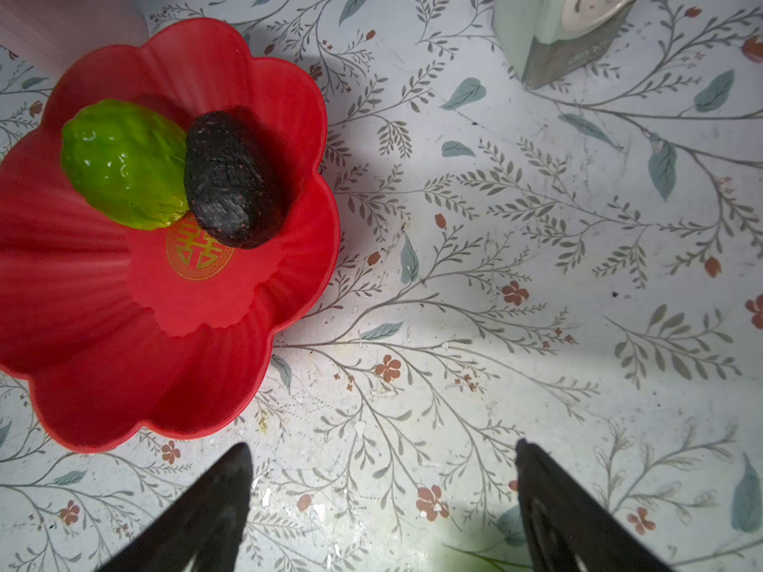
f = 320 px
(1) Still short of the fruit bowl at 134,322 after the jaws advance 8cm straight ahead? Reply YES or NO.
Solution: YES
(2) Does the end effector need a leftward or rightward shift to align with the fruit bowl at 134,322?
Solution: Left
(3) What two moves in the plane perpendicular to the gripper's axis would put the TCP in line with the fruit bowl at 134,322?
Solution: Left 18.2cm and down 4.5cm
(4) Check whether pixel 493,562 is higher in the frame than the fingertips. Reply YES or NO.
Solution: NO
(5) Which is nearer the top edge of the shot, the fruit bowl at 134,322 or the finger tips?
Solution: The fruit bowl at 134,322
